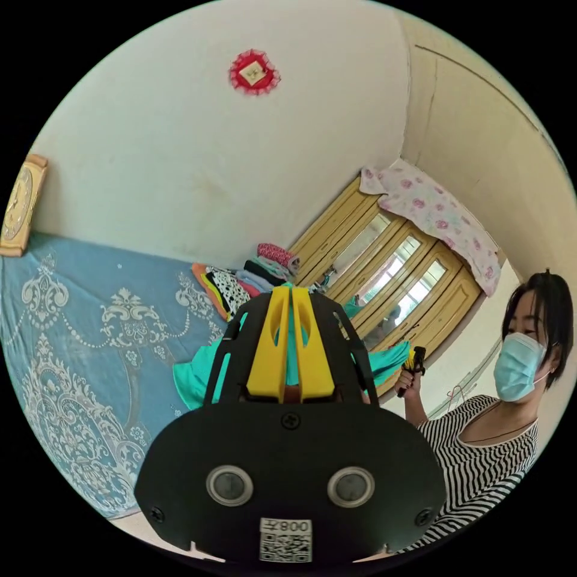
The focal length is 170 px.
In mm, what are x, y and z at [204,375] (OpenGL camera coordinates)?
(-366, -347, -610)

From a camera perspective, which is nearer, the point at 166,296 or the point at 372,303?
the point at 166,296

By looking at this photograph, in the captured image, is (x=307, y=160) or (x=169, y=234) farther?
(x=307, y=160)

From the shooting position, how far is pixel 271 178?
114.2 centimetres

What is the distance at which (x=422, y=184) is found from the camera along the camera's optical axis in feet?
4.823

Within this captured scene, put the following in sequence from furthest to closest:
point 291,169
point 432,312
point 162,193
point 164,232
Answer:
point 432,312
point 291,169
point 164,232
point 162,193

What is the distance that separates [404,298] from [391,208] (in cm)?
104.3

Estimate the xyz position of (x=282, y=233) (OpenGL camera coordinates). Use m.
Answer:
(-0.096, 0.670, -1.816)

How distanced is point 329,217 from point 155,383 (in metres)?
2.169

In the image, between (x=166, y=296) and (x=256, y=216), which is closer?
(x=166, y=296)

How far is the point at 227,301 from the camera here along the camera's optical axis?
3.382 ft

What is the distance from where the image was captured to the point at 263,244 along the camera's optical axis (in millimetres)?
1611

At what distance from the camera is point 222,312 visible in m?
1.038

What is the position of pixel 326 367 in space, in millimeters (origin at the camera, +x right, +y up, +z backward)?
(16, -33, -70)

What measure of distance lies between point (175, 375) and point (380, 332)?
196.5 cm

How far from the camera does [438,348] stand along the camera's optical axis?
1512 mm

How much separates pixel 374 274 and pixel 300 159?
1409 millimetres

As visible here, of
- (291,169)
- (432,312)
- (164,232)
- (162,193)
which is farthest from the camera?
(432,312)

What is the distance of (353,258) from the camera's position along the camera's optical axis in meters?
1.871

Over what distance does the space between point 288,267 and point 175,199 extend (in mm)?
1027

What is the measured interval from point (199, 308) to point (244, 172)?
0.949m

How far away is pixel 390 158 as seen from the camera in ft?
6.455

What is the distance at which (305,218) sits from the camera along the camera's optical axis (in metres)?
1.882
